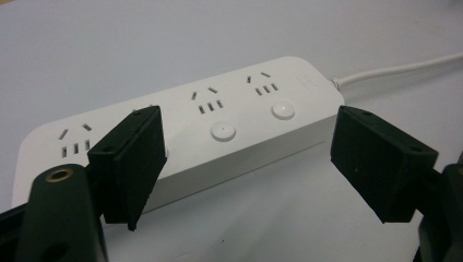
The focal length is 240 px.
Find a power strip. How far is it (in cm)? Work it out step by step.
Position in the image: (245, 117)
Opposite edges: (161, 92), (189, 193)
Size in the image = √((189 - 161)² + (193 - 92)²) = 105 px
Physical size ≈ 7.2 cm
Depth = focal length · physical size / size in the image = 240 · 7.2 / 105 = 16.5 cm
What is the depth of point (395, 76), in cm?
22.2
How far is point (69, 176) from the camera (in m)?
0.069
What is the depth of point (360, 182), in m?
0.088
